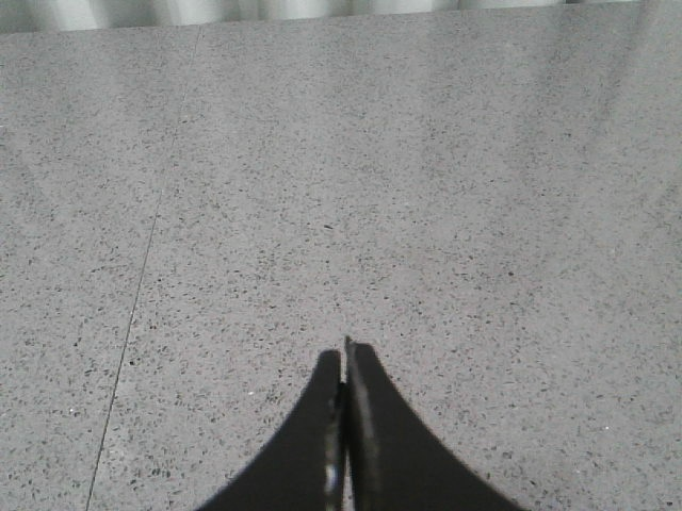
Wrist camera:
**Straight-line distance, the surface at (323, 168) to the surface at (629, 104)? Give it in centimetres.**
29.1 centimetres

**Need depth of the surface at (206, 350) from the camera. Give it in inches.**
11.8 inches

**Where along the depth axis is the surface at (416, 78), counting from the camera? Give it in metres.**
0.521 metres

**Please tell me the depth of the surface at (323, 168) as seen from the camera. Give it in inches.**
16.5 inches

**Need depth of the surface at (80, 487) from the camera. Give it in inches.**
9.8 inches

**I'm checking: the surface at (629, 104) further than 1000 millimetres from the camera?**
No

